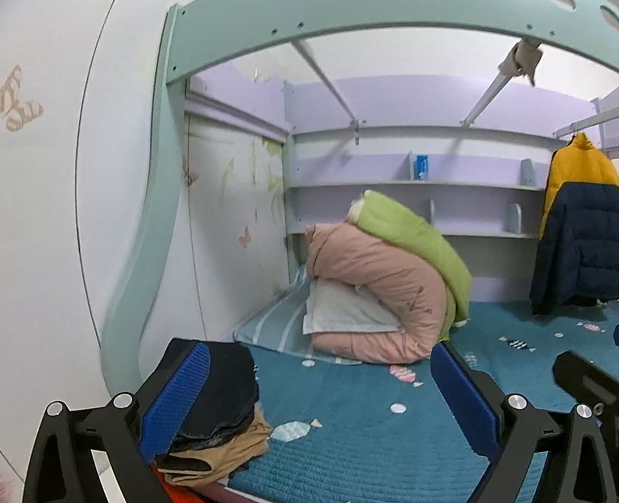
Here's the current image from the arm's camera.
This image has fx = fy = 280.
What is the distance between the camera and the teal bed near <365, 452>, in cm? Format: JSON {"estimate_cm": 50.8}
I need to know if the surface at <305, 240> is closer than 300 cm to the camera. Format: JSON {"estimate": true}
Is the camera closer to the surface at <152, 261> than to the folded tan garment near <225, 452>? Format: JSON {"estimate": false}
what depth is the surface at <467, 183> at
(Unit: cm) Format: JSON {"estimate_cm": 112.9}
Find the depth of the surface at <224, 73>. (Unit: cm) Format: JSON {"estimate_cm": 83.0}
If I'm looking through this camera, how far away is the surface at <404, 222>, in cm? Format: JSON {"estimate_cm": 101.0}
